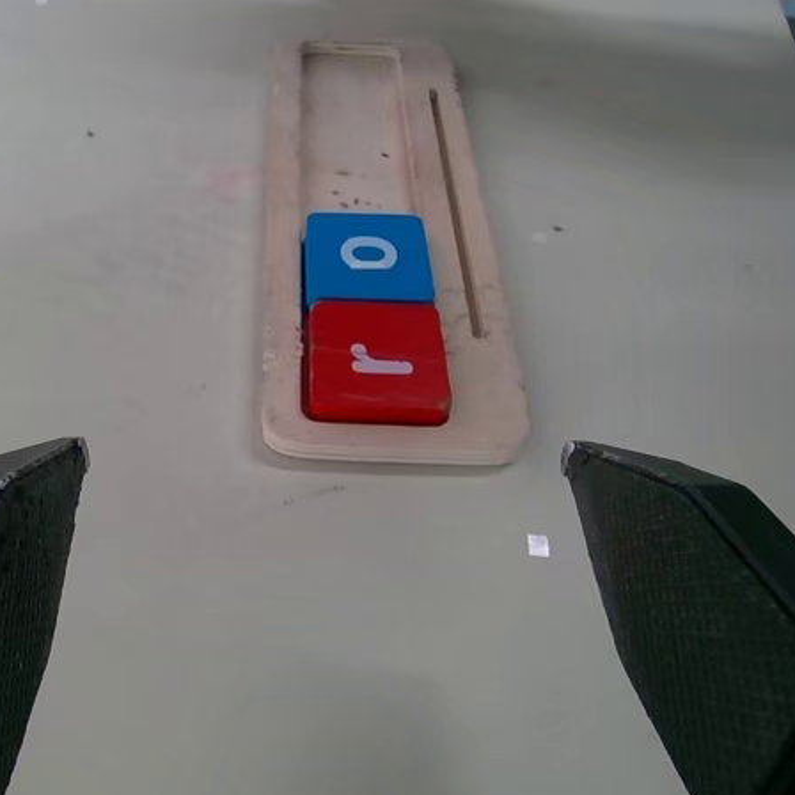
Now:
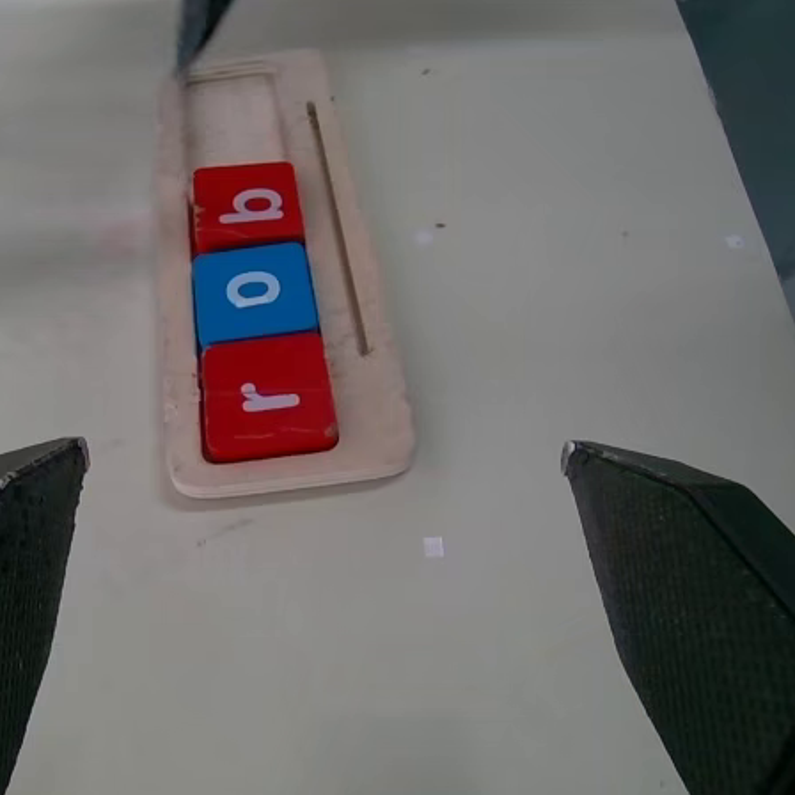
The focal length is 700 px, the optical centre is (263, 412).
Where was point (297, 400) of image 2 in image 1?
[410, 368]
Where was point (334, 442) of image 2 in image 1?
[445, 419]
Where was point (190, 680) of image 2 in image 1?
[268, 645]
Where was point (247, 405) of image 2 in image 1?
[356, 365]
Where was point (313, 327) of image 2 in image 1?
[429, 300]
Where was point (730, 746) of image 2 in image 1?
on the gripper
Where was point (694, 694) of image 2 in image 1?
on the gripper
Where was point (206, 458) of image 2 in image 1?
[306, 414]
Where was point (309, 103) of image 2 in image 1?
[431, 90]
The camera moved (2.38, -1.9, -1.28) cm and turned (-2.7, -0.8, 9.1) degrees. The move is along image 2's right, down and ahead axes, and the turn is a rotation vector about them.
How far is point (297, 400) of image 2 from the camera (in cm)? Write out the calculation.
Match in image 1: (410, 368)
Lens distortion: small
Corrected for the turn = (410, 368) rotated by (2.7, 0.8, -9.1) degrees = (409, 311)
Disparity in x = 409 - 297 = 112 px
Pixels from centre = 409 - 263 = 146 px
Depth = (focal length * move right - pixels from centre * move ahead) / disparity = (700 * 2.38 - 146 * (-1.28)) / 112 = (1666 - (-186.88)) / 112 = 1852.88 / 112 = 16.5 cm
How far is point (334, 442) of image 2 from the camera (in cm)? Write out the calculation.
Match in image 1: (445, 419)
Lens distortion: small
Corrected for the turn = (445, 419) rotated by (2.7, 0.8, -9.1) degrees = (452, 356)
Disparity in x = 452 - 334 = 118 px
Pixels from centre = 452 - 263 = 189 px
Depth = (focal length * move right - pixels from centre * move ahead) / disparity = (700 * 2.38 - 189 * (-1.28)) / 118 = (1666 - (-241.92)) / 118 = 1907.92 / 118 = 16.2 cm
